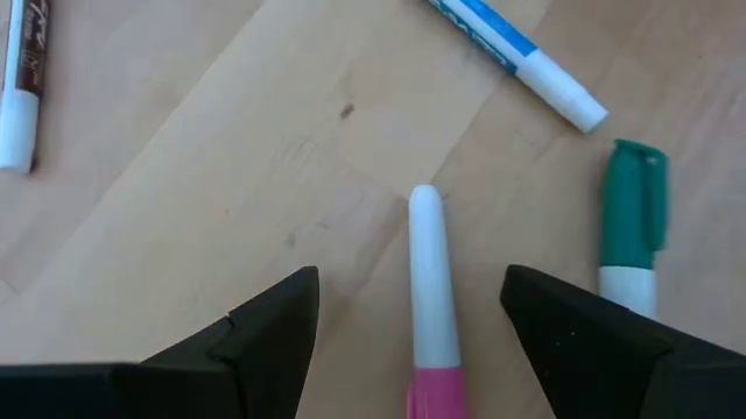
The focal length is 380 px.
Prompt: Report fingertip-to-blue marker at pixel (512, 52) range. Roughly is fine. Tell me briefly.
Response: Around 7 cm to the blue marker at pixel (512, 52).

Prompt: Report fingertip-to-pink-and-white marker at pixel (430, 290) range. Roughly is fine. Tell me briefly.
Response: Around 2 cm to the pink-and-white marker at pixel (430, 290).

Prompt: Report fingertip-to-green marker at pixel (632, 227) range. Roughly is fine. Tell me briefly.
Response: Around 6 cm to the green marker at pixel (632, 227).

